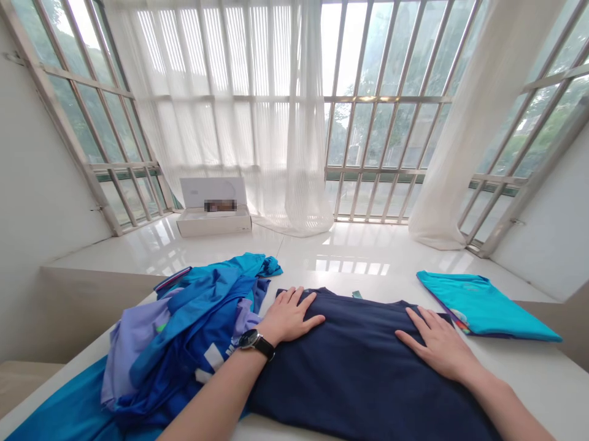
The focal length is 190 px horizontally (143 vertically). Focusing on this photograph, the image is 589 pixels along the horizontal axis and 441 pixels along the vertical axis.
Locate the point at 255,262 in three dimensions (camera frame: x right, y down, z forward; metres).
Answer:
(-0.114, 0.166, 0.567)

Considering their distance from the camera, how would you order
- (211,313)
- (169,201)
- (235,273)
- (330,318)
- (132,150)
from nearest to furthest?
(211,313)
(330,318)
(235,273)
(132,150)
(169,201)

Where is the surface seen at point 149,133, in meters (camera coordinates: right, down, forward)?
(-0.770, -0.609, 1.023)

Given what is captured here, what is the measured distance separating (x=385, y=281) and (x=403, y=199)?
2.600 ft

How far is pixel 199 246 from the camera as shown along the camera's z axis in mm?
1453

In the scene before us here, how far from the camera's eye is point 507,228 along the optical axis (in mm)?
733

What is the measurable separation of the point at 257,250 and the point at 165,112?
1150mm

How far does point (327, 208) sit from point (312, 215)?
11.2cm

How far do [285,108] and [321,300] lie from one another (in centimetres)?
105.2

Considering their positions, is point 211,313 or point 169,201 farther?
point 169,201

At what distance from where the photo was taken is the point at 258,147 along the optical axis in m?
1.017

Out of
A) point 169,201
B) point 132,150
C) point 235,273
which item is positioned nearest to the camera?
point 235,273

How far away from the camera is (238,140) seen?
3.342ft

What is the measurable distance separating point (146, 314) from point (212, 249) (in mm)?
1122

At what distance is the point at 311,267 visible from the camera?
1467mm

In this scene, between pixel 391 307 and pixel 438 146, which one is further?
pixel 438 146

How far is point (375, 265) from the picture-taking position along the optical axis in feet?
4.625

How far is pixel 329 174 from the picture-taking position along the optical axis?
1084 millimetres

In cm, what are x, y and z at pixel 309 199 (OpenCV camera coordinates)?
(8.6, -16.1, 110.1)

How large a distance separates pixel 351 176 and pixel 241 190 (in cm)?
65.6

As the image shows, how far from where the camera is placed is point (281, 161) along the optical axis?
985mm

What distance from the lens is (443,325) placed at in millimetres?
392

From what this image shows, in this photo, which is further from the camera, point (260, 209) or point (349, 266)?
point (349, 266)
